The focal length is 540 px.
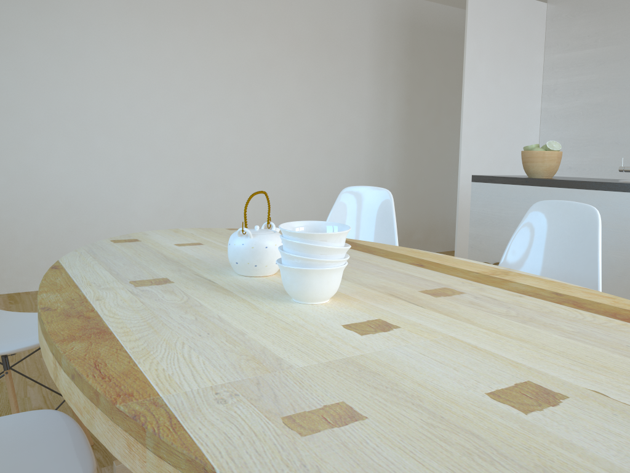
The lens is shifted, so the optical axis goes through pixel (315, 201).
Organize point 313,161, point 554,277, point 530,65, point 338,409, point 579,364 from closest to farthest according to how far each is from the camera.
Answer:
1. point 338,409
2. point 579,364
3. point 554,277
4. point 530,65
5. point 313,161

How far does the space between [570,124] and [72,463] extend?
4.52 m

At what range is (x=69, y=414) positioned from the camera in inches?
83.9

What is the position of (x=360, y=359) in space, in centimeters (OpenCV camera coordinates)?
(7, 24, 82)

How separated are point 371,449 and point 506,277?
3.18 feet

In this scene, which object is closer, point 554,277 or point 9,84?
point 554,277

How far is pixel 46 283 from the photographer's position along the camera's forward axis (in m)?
1.24

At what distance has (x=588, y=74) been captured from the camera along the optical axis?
173 inches

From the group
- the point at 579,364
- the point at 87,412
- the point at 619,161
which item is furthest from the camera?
the point at 619,161

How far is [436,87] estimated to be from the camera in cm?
592

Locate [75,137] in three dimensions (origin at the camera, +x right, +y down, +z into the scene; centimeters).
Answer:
(-178, -48, 405)

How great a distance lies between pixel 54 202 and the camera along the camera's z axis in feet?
13.2

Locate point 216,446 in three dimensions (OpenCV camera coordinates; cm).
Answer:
(-10, 25, 56)

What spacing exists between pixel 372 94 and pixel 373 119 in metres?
0.25

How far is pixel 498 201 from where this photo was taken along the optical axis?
9.73 feet

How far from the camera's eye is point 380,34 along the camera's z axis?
215 inches

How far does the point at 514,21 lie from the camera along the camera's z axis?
4488 millimetres

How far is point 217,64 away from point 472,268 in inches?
141

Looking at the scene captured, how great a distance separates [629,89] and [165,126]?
3.61 meters

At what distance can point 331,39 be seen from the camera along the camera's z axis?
5159mm

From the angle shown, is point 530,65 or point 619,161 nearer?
point 619,161

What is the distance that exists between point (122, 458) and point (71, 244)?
12.5 ft

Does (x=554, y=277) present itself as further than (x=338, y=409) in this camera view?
Yes
